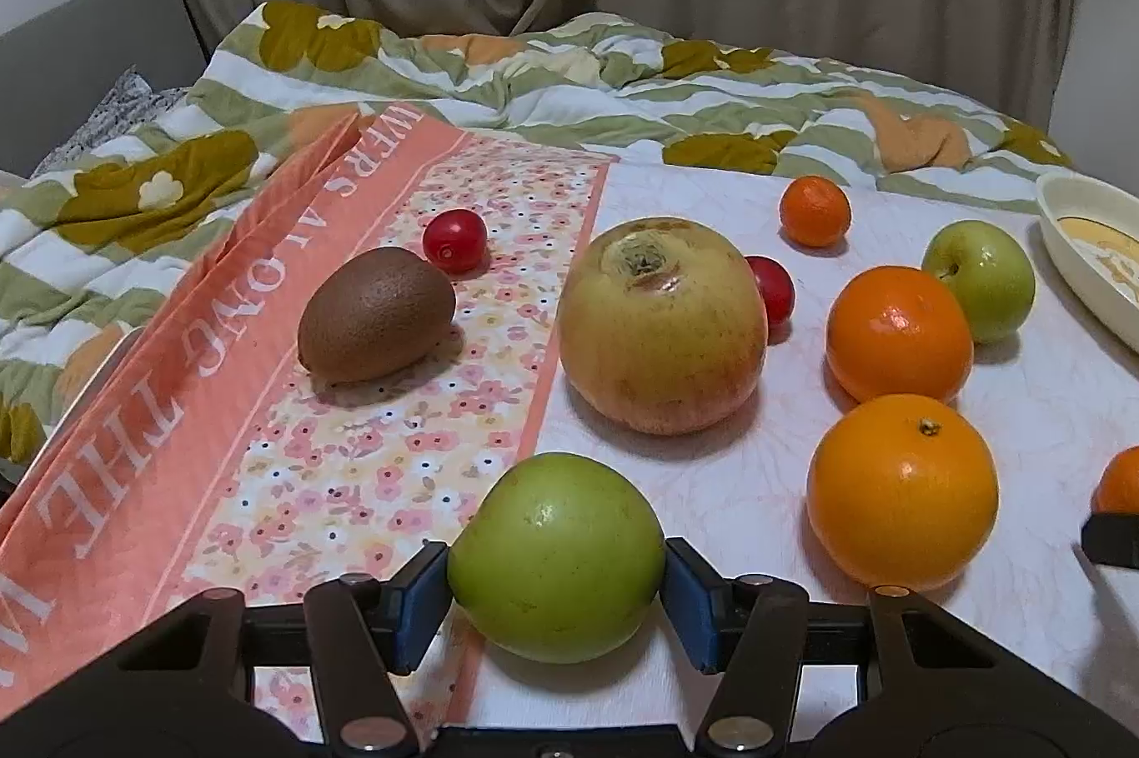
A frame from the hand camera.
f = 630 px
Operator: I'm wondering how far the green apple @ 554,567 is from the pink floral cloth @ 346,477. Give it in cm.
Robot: Around 11.0 centimetres.
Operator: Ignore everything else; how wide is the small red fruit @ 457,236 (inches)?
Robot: Around 1.1 inches.
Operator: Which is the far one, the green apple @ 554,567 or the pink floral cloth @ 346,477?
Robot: The pink floral cloth.
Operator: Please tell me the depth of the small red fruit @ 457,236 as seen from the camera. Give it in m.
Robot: Around 0.271 metres.
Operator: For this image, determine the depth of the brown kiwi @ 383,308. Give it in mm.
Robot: Around 219 millimetres.
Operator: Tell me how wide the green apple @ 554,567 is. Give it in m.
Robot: Around 0.044 metres.
